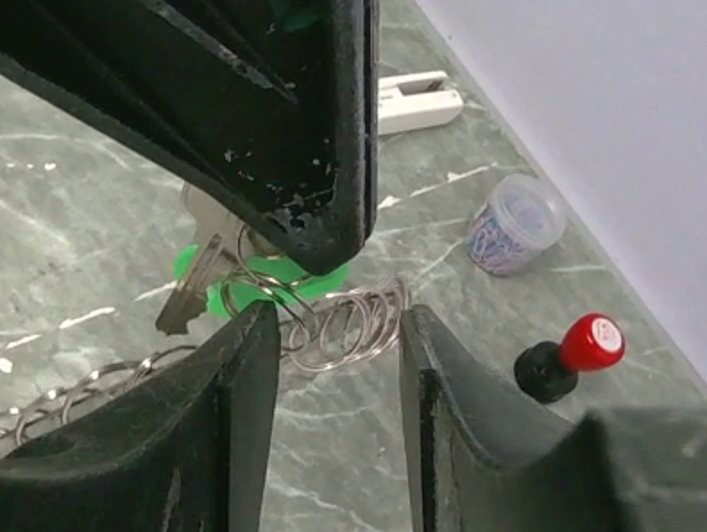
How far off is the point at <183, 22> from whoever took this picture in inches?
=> 4.0 inches
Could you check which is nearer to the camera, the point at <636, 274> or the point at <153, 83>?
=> the point at <153, 83>
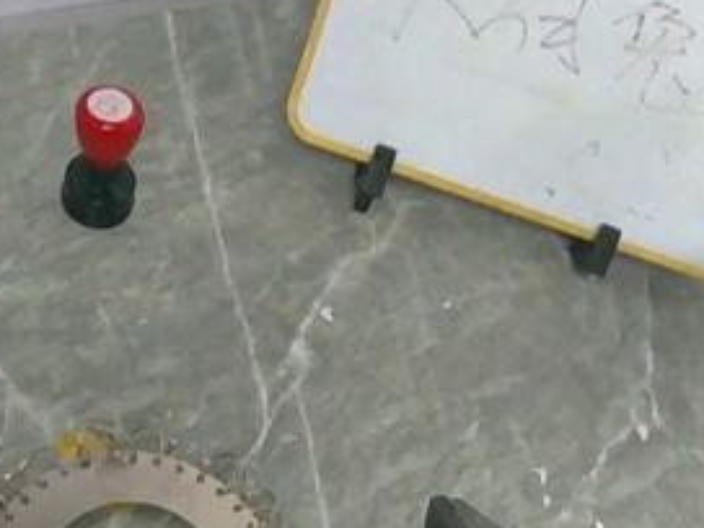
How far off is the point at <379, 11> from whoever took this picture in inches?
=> 25.0 inches
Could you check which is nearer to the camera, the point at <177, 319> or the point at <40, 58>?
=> the point at <177, 319>
